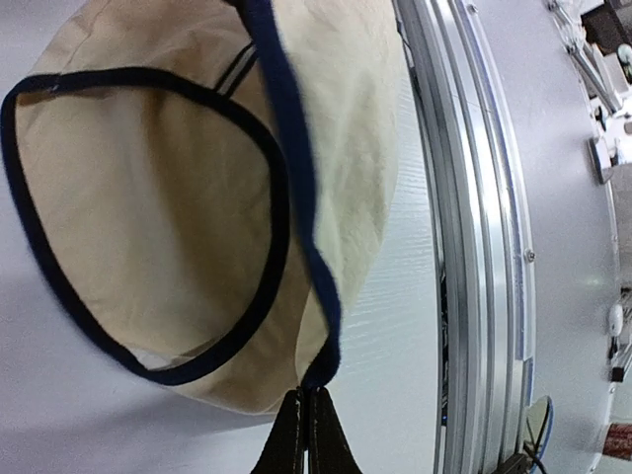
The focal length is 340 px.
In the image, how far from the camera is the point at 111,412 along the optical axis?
0.107 metres

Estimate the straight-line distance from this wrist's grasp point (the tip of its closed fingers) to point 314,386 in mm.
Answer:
7

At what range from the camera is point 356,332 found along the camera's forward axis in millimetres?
165

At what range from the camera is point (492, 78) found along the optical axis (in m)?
0.248

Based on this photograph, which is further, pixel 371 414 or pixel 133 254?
pixel 371 414

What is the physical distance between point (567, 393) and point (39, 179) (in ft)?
1.633

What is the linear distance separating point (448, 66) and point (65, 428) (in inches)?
12.45

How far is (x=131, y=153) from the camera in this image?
12.5 centimetres

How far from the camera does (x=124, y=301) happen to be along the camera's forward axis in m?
0.117

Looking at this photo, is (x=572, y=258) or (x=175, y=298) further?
(x=572, y=258)

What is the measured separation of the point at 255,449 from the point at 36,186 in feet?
0.488

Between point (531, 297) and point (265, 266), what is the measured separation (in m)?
0.224

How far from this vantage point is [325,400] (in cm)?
8.3

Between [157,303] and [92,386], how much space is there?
45mm

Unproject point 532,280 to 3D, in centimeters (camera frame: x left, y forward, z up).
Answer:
(-18.7, 23.4, -4.1)

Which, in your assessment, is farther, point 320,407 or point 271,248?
point 271,248

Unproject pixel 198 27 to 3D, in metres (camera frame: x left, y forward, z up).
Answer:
(0.054, 0.143, 0.103)

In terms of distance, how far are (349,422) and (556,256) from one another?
0.877ft

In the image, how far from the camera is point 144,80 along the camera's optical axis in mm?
128

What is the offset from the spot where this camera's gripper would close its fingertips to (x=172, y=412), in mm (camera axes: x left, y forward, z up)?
(56, 26, -23)

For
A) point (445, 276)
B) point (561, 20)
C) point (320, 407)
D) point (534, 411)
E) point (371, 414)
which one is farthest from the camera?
point (561, 20)

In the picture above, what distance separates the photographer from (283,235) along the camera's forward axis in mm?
150

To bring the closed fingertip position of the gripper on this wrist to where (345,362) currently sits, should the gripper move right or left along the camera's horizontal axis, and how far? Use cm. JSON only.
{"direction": "right", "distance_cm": 2.0}

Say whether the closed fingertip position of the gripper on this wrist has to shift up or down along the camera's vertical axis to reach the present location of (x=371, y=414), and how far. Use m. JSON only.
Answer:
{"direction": "down", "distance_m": 0.048}

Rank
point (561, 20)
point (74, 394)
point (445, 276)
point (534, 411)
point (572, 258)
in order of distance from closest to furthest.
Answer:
1. point (74, 394)
2. point (445, 276)
3. point (534, 411)
4. point (572, 258)
5. point (561, 20)

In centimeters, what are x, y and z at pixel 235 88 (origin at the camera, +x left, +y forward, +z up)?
(3.4, 14.9, 6.8)

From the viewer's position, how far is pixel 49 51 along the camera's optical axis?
0.108 meters
